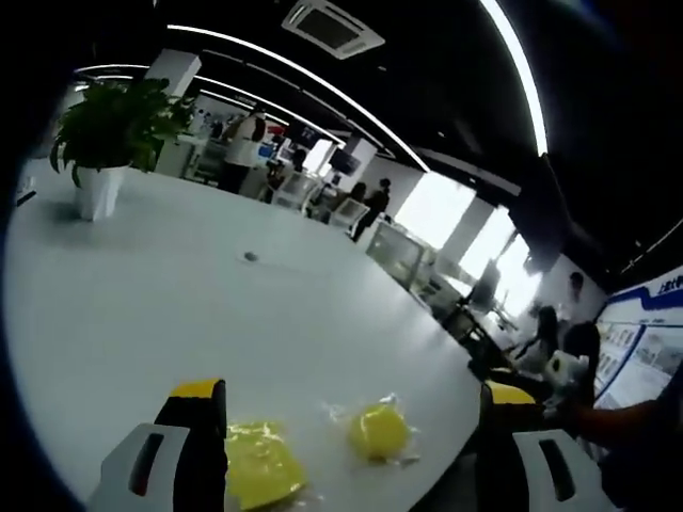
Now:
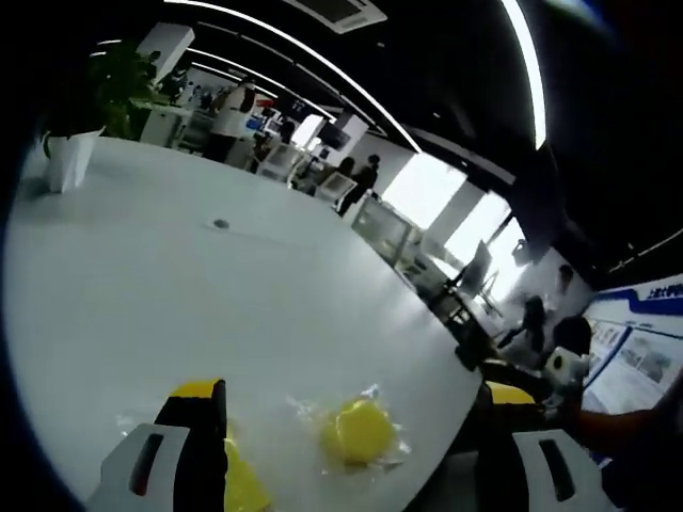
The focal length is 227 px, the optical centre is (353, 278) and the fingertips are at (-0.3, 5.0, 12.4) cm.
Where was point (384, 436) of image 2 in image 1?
[402, 436]
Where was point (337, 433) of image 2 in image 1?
[363, 431]
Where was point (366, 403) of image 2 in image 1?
[386, 408]
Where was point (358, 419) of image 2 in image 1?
[379, 420]
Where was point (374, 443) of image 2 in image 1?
[393, 440]
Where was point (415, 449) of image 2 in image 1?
[428, 449]
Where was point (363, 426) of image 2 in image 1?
[384, 426]
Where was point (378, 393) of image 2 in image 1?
[395, 400]
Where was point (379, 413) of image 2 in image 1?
[397, 416]
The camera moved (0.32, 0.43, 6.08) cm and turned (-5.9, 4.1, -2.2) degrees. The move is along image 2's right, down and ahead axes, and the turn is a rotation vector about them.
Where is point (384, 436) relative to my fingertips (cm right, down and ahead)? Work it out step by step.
In image 1: (402, 436)
Lens distortion: too large to triangulate
Depth by eye: about 21.2 cm
Right of the camera: about 3.6 cm
Down from the camera: about 18.1 cm
From the fingertips = (right, down, depth) - fingertips = (3.6, 18.1, 21.2) - (-0.3, 5.0, 12.4) = (3.9, 13.1, 8.8) cm
Would the fingertips close on that exact spot? no
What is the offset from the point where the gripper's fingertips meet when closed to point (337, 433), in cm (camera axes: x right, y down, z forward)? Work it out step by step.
In image 1: (363, 431)
Lens distortion: large, but it mostly cancels out here
Without the rotation = (363, 431) rotated by (5.9, -4.1, 2.2) degrees = (342, 399)
Disparity in y = 399 - 433 = -34 px
Pixels from centre = 399 - 278 = 121 px
Depth = (focal length * move down - pixels from centre * move ahead) / disparity = (227 * 0.43 - 121 * 6.08) / (-34) = (97.61 - 735.68) / (-34) = -638.07 / (-34) = 18.8 cm
Right of the camera: about -1.5 cm
Down from the camera: about 15.5 cm
From the fingertips = (right, down, depth) - fingertips = (-1.5, 15.5, 18.8) - (-0.3, 5.0, 12.4) = (-1.2, 10.5, 6.4) cm
Would the fingertips close on that exact spot? no
